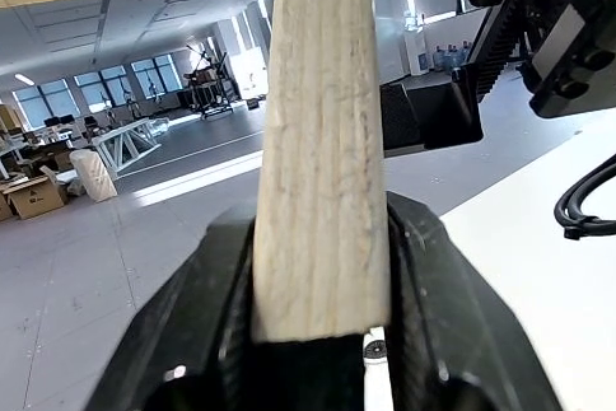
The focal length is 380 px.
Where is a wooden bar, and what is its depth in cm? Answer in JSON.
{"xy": [320, 241], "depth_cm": 6.8}
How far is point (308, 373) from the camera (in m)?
0.061
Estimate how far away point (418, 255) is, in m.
0.064
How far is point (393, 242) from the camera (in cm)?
7.1
